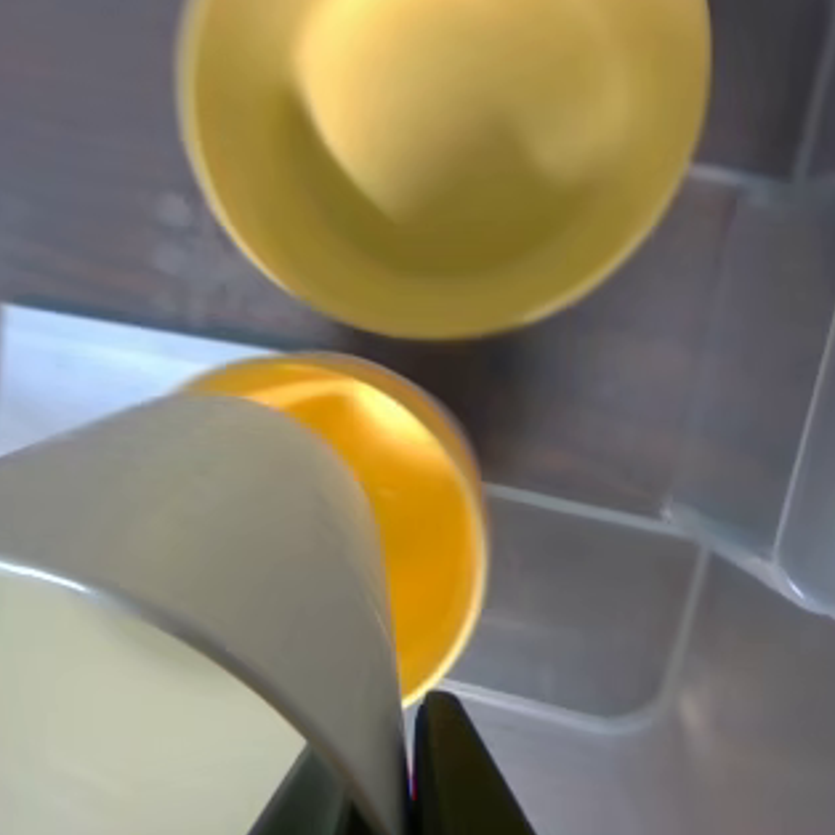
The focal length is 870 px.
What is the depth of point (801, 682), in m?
0.266
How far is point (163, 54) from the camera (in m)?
0.268
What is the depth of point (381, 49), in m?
0.221
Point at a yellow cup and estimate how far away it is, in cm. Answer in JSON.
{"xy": [440, 118], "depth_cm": 22.8}
